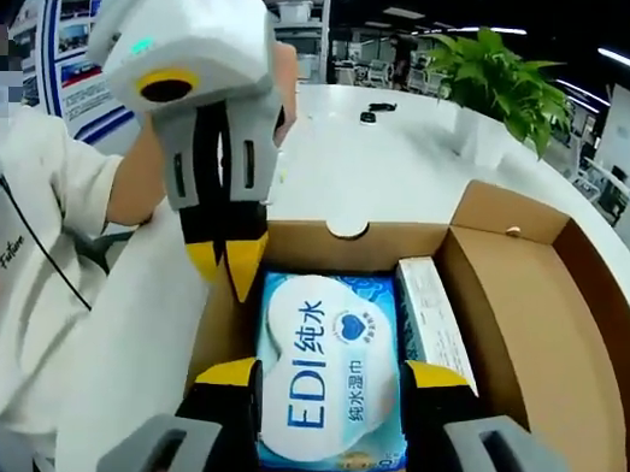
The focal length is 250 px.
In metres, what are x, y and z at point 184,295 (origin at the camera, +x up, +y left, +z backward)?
(-0.058, 0.131, -0.226)

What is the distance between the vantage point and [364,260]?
7.11 inches

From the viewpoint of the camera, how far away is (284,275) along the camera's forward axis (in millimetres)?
176

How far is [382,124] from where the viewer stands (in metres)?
0.671

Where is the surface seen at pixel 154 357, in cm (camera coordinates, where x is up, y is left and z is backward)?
(-10.4, 14.3, -17.3)

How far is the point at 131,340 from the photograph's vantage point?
0.181 m

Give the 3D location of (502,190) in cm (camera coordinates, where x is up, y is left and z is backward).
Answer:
(3.6, -14.0, -15.1)

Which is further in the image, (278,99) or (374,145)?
(374,145)

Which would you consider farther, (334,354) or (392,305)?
(392,305)

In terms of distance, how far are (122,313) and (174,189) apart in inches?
6.80

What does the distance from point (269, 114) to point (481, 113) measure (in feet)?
1.675

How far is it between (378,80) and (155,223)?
5.380 m

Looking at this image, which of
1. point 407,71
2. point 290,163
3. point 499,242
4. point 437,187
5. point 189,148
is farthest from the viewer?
point 407,71

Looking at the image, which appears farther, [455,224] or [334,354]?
[455,224]

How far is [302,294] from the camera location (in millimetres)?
152

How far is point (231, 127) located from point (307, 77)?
2412mm

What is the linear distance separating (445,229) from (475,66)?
441 mm

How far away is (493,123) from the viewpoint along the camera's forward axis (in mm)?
399

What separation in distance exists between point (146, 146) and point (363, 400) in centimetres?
30.7

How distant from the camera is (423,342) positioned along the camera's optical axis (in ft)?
0.413

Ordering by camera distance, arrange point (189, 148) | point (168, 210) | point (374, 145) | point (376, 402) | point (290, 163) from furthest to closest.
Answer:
1. point (374, 145)
2. point (290, 163)
3. point (168, 210)
4. point (189, 148)
5. point (376, 402)

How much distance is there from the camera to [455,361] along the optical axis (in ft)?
0.372

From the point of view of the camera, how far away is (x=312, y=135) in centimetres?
56.6
